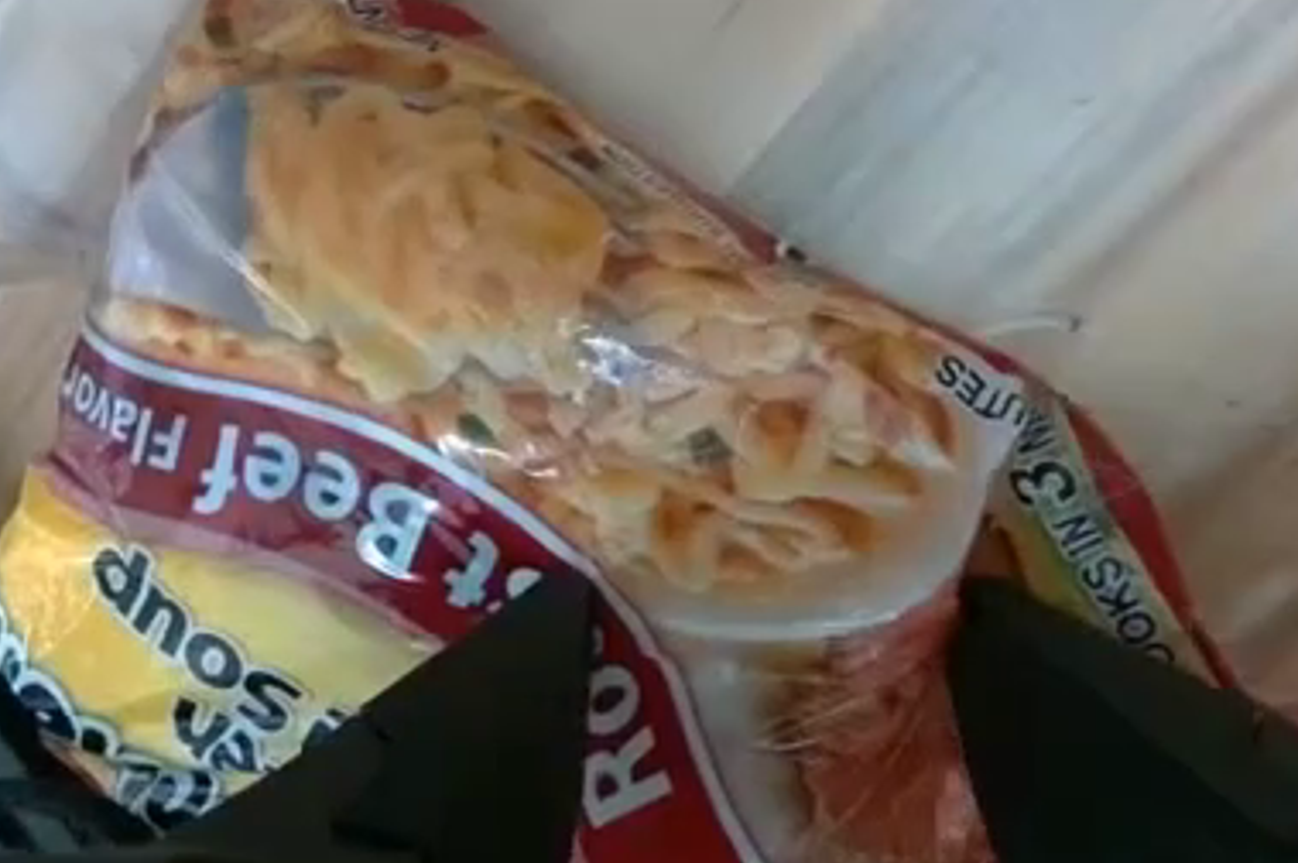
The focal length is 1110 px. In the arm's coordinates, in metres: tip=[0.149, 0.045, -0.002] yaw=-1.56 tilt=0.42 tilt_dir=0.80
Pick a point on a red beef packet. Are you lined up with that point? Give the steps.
Red beef packet: pixel (587, 464)
Going straight down, the gripper lands at: (770, 630)
Offset right in the image ≈ -0.012 m
Offset up in the image ≈ 0.018 m
Image right, in the arm's axes = (cos(yaw), sin(yaw)) = (cos(-1.56), sin(-1.56)) = (0.011, -1.000)
Image up, in the arm's axes = (-sin(yaw), cos(yaw)) = (1.000, 0.011)
Move = offset right × image right + offset up × image up = -0.012 × (0.011, -1.000) + 0.018 × (1.000, 0.011) = (0.018, 0.012) m
Target = tip + move = (0.149, 0.045) + (0.018, 0.012) = (0.167, 0.057) m
Distance to move = √(0.018² + 0.012²) = 0.022 m
Lined up (within 0.02 m)? 0.022 ≥ 0.02, so no
